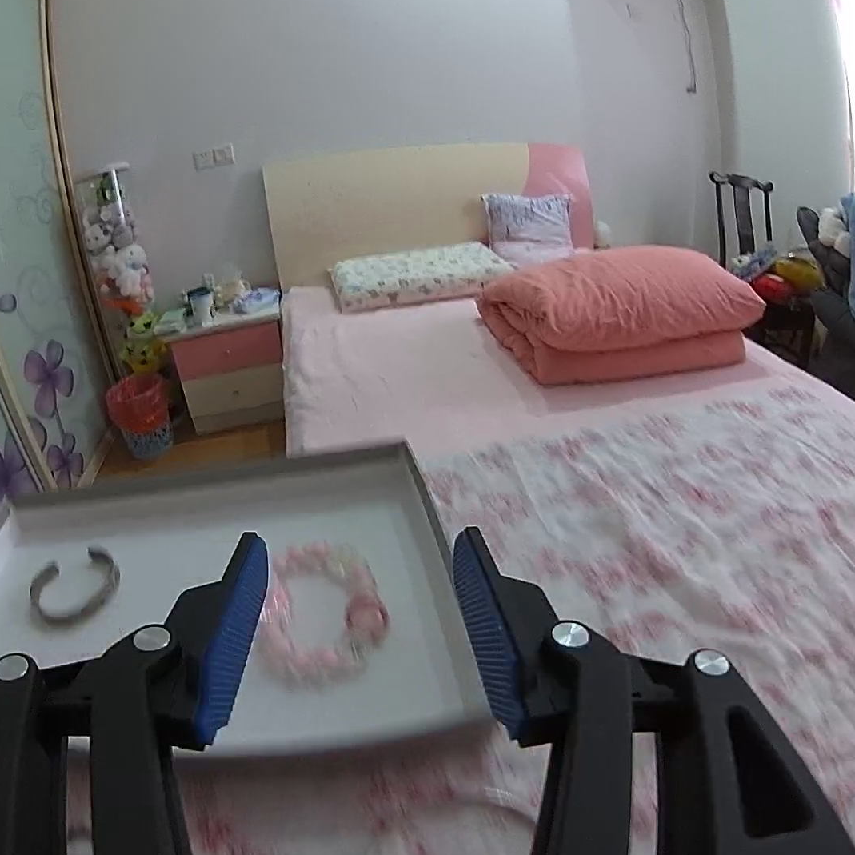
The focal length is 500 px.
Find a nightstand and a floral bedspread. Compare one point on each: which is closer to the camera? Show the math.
Nightstand: pixel (231, 358), depth ≈ 187.8 cm
Floral bedspread: pixel (760, 532), depth ≈ 23.8 cm
Depths: 23.8 < 187.8
Answer: floral bedspread
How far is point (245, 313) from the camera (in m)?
1.869
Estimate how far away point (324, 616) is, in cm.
24.7
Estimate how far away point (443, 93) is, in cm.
182.2
